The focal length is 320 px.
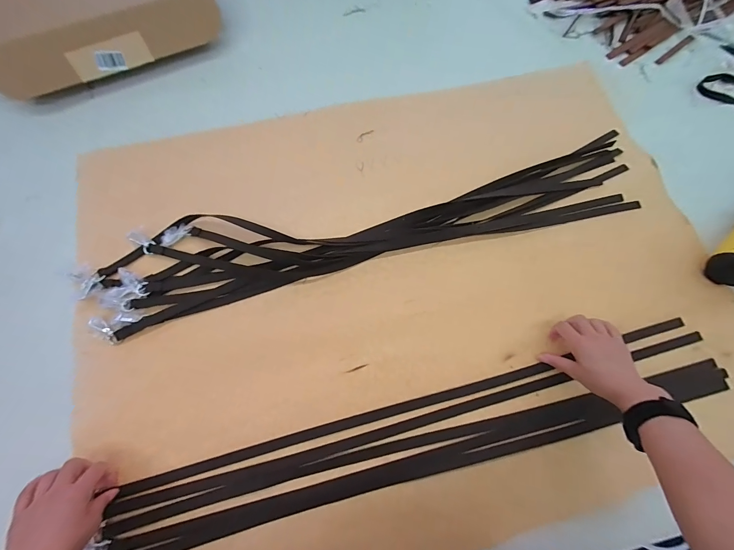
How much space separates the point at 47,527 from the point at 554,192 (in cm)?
87.6

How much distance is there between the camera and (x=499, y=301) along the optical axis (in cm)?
55.0

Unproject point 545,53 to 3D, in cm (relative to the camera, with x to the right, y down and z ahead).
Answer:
(44.7, -55.7, 80.3)

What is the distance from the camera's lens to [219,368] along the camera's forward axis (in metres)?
0.49

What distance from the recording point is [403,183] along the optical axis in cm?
62.5

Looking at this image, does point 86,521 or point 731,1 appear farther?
point 731,1

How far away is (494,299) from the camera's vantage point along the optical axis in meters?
0.55

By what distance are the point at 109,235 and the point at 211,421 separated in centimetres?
36.1

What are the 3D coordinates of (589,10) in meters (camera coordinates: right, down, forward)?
(0.536, -0.637, 0.770)

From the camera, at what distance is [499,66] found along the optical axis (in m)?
0.87

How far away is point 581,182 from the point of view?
2.050 feet

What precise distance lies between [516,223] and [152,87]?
2.567 ft

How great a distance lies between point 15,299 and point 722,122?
4.706ft

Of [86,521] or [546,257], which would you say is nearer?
[86,521]

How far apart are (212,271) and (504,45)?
0.91 metres

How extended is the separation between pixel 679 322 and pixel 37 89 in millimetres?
1246

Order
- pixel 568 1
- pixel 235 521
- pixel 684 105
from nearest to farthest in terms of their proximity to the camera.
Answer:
pixel 235 521 < pixel 684 105 < pixel 568 1

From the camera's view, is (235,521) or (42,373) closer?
(235,521)

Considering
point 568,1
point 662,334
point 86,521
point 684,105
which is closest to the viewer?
point 86,521

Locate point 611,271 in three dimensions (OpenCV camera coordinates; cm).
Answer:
(44.1, -0.6, 57.7)

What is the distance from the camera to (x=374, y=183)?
0.62 meters

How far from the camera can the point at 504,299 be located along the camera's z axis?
553mm

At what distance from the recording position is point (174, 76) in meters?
0.67
